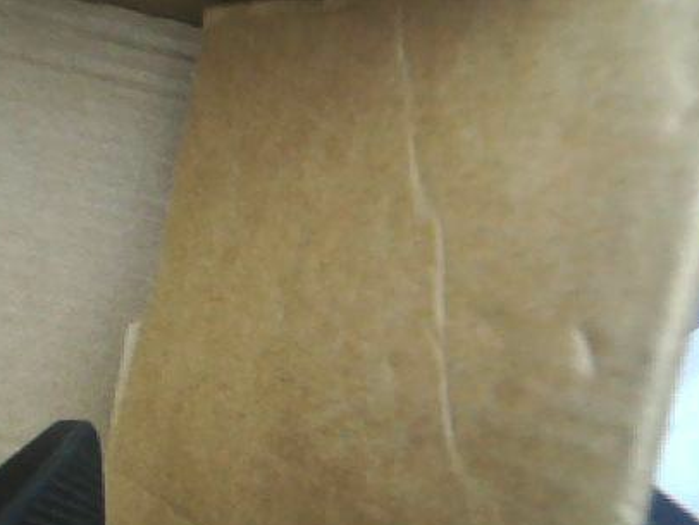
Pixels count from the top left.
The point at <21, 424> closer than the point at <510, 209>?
No.
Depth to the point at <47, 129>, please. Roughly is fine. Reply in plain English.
Measured from the camera, the point at <47, 129> is 190 mm away.
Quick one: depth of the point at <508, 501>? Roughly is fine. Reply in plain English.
From where the picture was taken, the point at <508, 501> is about 99 mm away.
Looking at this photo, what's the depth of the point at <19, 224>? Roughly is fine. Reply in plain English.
From the viewpoint of this photo, the point at <19, 224> is 190 mm away.
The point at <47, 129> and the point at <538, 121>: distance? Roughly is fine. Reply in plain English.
Between the point at <47, 129> and the point at <538, 121>, the distance is 126 mm.
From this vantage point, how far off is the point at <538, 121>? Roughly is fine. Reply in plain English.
The camera's distance to the point at <538, 121> comes out to 105 mm.
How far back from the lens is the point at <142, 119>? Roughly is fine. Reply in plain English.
The point at <142, 119> has a depth from the camera of 193 mm.
